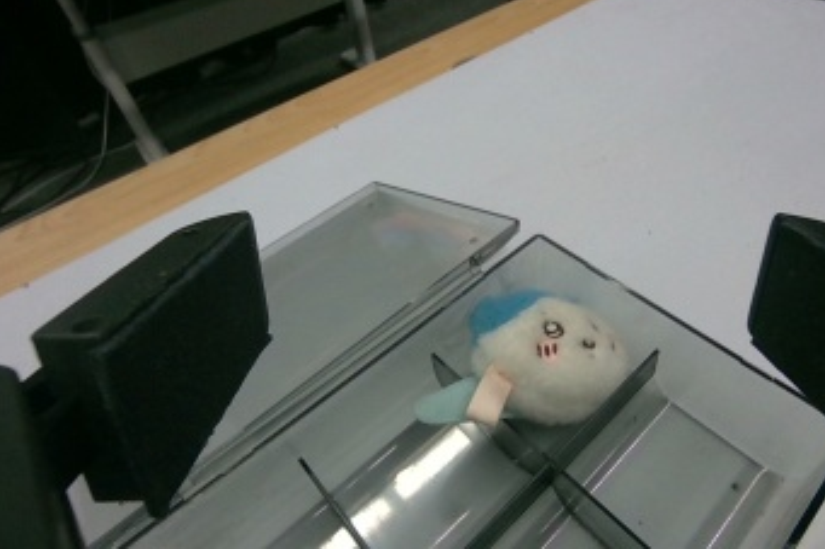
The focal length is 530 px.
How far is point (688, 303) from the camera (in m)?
0.239
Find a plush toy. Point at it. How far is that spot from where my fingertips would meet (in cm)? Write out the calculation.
Where the fingertips would meet: pixel (517, 289), depth ≈ 11.2 cm
Plush toy: pixel (550, 351), depth ≈ 17.7 cm
Forward = object depth - fingertip depth = 17.7 - 11.2 = 6.5 cm
Right of the fingertips ≈ 1.8 cm
Down from the fingertips ≈ 2.5 cm
Distance = sqrt(forward^2 + right^2 + down^2) = sqrt(6.5^2 + 1.8^2 + 2.5^2) = 7.2 cm
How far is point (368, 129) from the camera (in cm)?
36.3
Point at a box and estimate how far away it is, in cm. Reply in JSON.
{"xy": [702, 460], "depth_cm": 18.7}
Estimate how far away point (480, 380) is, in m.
0.174
